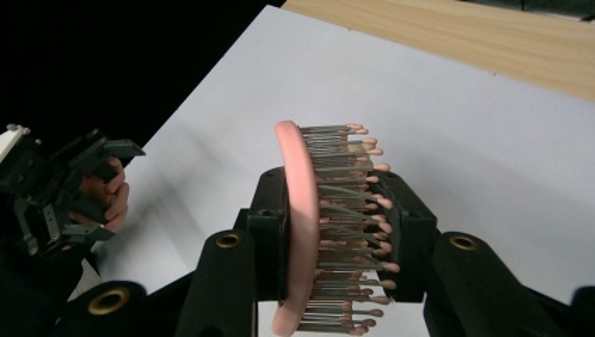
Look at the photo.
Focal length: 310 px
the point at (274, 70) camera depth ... 46 centimeters
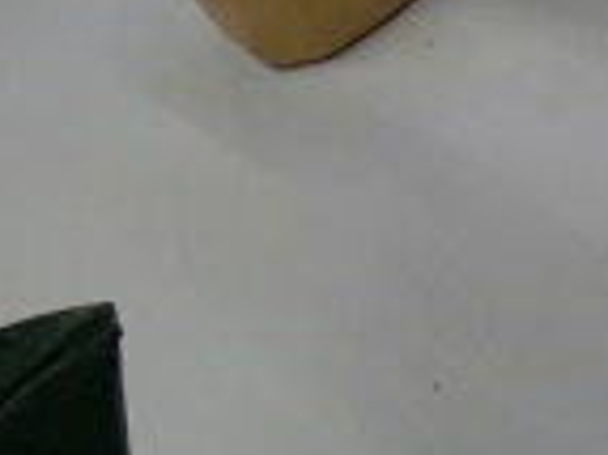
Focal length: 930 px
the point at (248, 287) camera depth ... 26 centimeters
